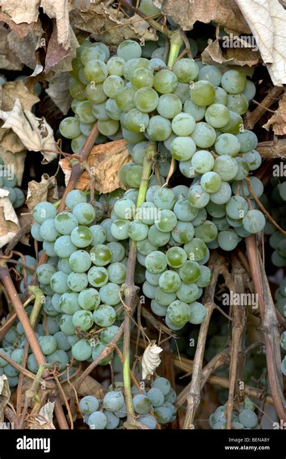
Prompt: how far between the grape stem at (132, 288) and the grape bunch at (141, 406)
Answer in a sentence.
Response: The vector from the grape stem at (132, 288) to the grape bunch at (141, 406) has a length of 3.3 in.

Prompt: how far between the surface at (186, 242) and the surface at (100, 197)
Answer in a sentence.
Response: The vector from the surface at (186, 242) to the surface at (100, 197) has a length of 3.7 in.

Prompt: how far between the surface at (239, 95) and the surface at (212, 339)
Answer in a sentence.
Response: The vector from the surface at (239, 95) to the surface at (212, 339) has a length of 9.2 in.

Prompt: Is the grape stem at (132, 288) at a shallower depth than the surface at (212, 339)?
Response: Yes

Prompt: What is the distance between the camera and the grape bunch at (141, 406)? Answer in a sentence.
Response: Looking through the camera, the grape bunch at (141, 406) is about 25.0 in away.

